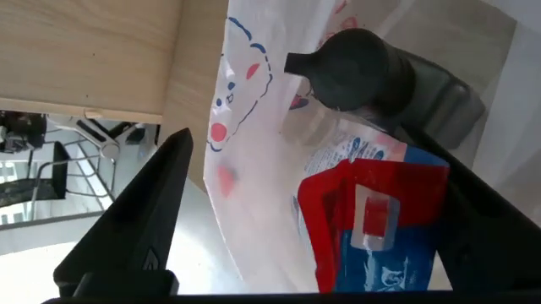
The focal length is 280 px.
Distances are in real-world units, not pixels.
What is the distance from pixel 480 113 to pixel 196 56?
357 millimetres

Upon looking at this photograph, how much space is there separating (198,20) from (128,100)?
18.1 cm

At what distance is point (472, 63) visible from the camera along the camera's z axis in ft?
0.582

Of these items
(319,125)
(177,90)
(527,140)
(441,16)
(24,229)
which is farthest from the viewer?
(24,229)

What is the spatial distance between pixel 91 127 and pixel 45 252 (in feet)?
4.820

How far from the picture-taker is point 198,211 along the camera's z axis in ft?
5.614

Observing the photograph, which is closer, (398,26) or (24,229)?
(398,26)

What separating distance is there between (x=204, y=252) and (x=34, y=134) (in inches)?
40.83

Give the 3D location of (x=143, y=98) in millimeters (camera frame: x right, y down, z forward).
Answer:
(-221, -93, 477)

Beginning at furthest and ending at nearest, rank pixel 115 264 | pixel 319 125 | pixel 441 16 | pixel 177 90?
pixel 177 90
pixel 319 125
pixel 441 16
pixel 115 264

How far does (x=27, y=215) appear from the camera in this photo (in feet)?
7.809

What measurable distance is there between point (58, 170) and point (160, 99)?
2.525 meters

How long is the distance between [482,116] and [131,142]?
1904 millimetres

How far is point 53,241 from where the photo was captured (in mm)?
2225

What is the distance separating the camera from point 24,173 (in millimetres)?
2562

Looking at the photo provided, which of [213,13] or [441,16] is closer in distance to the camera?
[441,16]

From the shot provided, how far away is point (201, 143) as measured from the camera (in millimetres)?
404

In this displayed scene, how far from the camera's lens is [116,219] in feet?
0.251

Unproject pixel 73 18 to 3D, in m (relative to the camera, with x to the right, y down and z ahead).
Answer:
(-0.265, -0.180, 0.368)

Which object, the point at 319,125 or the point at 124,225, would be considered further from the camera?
the point at 319,125

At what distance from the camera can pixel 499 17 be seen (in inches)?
6.41

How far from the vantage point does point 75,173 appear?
2.960 m

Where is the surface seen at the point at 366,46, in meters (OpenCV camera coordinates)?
(0.037, -0.041, 0.107)
